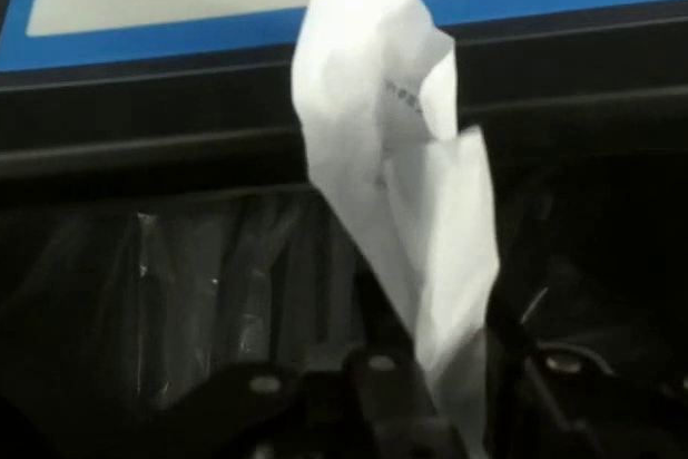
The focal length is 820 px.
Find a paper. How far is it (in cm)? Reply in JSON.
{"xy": [400, 173], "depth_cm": 14.4}
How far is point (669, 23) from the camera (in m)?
0.178
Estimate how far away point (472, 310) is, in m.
0.143
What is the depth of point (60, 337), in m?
0.342
